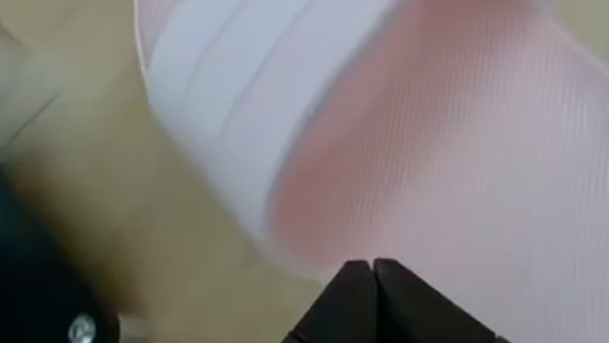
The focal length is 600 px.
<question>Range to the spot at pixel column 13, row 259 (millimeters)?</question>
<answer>203</answer>
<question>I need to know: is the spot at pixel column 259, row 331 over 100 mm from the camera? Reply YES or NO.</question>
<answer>YES</answer>
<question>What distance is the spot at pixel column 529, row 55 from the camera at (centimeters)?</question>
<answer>17.4</answer>
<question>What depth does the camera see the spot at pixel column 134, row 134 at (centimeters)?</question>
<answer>21.8</answer>
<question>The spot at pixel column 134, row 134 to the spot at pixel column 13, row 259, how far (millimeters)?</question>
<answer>60</answer>
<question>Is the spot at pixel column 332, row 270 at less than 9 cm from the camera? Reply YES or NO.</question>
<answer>NO</answer>
